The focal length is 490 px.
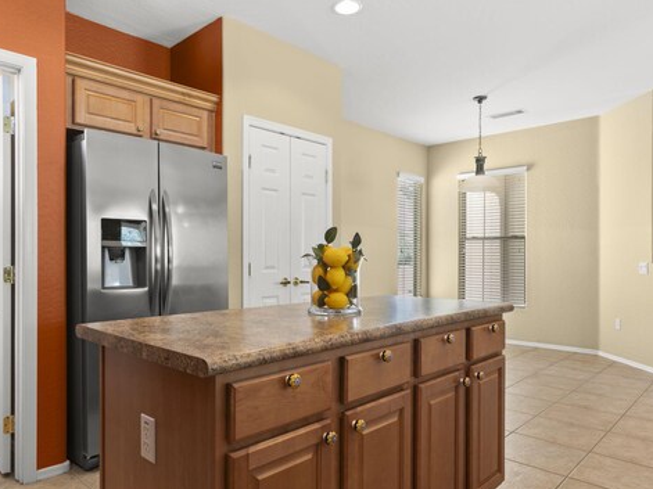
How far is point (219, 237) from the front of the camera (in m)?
3.16

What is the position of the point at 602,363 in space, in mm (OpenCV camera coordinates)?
(3013, 1309, 5442)

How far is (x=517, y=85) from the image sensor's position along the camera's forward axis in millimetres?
4822

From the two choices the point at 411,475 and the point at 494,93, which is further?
the point at 494,93

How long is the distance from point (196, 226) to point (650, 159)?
14.9ft

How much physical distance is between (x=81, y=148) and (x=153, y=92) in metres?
0.74

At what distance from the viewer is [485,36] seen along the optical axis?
3783 millimetres

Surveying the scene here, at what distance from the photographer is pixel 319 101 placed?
4.19m

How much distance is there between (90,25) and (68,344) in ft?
7.34

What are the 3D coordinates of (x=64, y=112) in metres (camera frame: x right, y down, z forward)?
(-1.43, -0.72, 2.68)

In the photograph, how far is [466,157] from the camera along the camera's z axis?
7.02 meters

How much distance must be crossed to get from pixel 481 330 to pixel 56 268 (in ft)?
7.19

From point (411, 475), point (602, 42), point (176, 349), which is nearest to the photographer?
point (176, 349)

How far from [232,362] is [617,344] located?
18.6ft

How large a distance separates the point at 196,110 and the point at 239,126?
0.33m

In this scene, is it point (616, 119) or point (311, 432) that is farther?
point (616, 119)

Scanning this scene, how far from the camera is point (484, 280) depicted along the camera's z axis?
6.85 metres

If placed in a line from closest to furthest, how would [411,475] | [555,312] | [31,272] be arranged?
[411,475] → [31,272] → [555,312]

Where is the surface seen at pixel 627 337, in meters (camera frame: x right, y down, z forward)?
(3.25, 1.01, 5.40)

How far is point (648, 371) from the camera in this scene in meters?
5.05

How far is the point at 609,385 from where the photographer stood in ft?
14.8

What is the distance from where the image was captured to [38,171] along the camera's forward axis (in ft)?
8.39

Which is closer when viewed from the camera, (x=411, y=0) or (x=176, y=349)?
(x=176, y=349)
